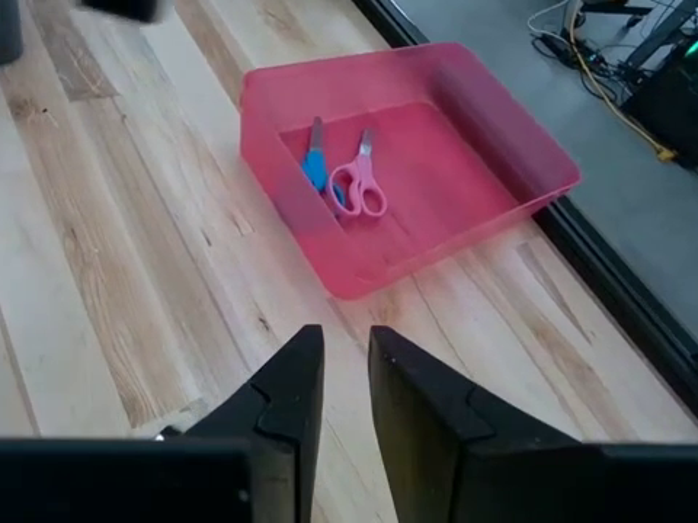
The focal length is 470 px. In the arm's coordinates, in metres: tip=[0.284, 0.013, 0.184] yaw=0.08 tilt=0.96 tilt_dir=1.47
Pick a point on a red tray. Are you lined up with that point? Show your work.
Red tray: at (477, 102)
Going straight down, the gripper lands at: (230, 481)
Offset right in the picture ≈ 0.211 m
Offset up in the picture ≈ 0.354 m
Picture right, in the arm's axes = (cos(yaw), sin(yaw)) = (cos(0.08), sin(0.08)) = (0.997, 0.080)
Picture up, in the arm's axes = (-sin(yaw), cos(yaw)) = (-0.080, 0.997)
Move = offset right × picture right + offset up × picture up = 0.211 × (0.997, 0.080) + 0.354 × (-0.080, 0.997) = (0.182, 0.370) m
New position = tip + move = (0.284, 0.013) + (0.182, 0.370) = (0.466, 0.383) m
Distance to move = √(0.182² + 0.370²) = 0.412 m
Lined up (within 0.02 m)? 0.412 ≥ 0.02, so no
